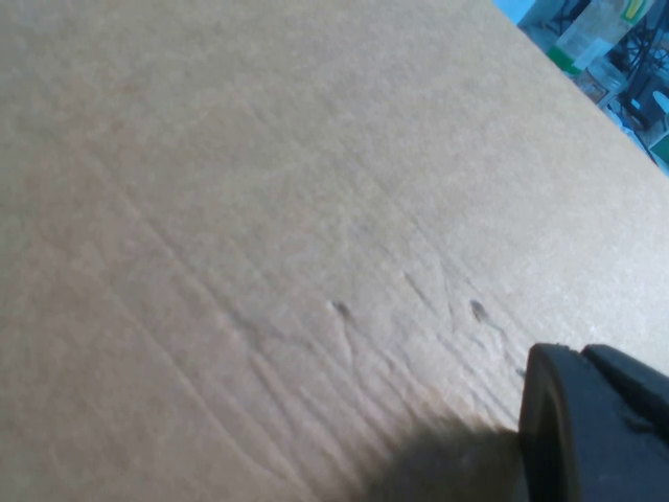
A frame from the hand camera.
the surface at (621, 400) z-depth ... 9.5 centimetres.
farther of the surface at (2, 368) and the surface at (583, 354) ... The surface at (583, 354).
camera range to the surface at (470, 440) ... 12.2 centimetres.
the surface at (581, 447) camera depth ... 8.1 centimetres.
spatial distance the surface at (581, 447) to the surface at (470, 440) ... 4.2 centimetres.
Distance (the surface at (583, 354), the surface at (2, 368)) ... 9.4 centimetres.
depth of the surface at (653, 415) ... 9.0 centimetres.
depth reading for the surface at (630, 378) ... 10.0 centimetres.
